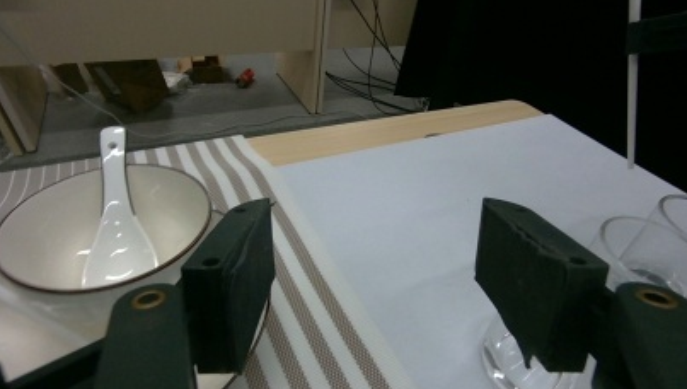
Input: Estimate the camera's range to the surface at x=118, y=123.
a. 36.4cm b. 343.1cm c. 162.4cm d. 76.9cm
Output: c.
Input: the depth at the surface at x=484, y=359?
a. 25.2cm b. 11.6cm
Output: a.
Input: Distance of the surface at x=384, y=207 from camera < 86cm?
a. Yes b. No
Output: a.
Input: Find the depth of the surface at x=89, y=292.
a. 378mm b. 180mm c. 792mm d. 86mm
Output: b.
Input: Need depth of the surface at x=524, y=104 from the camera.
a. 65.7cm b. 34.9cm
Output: a.
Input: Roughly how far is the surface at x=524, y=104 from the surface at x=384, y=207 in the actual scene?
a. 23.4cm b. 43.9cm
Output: b.
